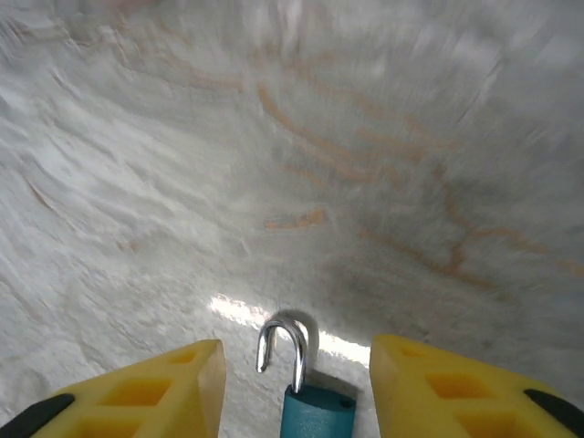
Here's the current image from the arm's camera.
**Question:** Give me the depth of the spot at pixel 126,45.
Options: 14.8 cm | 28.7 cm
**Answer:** 14.8 cm

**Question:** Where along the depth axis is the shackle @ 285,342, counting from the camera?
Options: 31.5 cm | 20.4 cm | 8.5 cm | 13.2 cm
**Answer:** 13.2 cm

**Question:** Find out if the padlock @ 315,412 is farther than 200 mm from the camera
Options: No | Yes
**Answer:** No

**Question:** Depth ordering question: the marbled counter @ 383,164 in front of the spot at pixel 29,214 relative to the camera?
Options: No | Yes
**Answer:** Yes

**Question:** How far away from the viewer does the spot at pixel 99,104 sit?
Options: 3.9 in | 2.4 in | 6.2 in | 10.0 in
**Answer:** 6.2 in

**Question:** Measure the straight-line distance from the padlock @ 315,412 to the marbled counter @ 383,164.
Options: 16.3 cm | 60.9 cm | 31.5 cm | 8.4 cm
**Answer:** 8.4 cm

